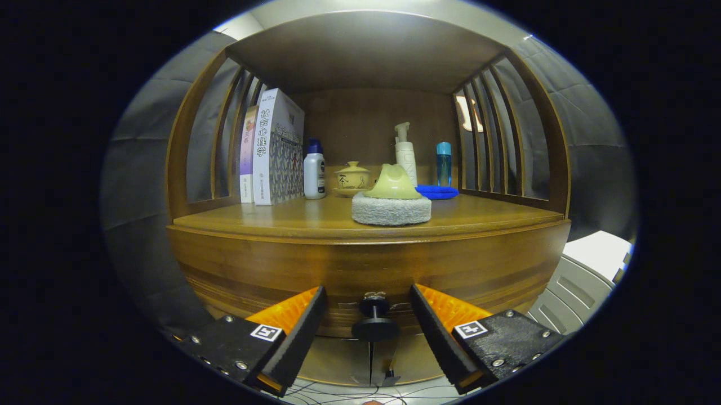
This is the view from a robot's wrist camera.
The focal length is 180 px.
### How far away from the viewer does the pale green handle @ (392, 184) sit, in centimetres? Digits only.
15.9

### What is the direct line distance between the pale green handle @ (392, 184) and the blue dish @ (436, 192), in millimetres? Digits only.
203

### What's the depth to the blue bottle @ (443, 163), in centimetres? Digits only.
37.9

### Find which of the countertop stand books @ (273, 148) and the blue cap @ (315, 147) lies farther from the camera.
blue cap

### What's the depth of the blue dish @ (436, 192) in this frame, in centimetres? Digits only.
32.9

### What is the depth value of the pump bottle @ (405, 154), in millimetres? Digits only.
387

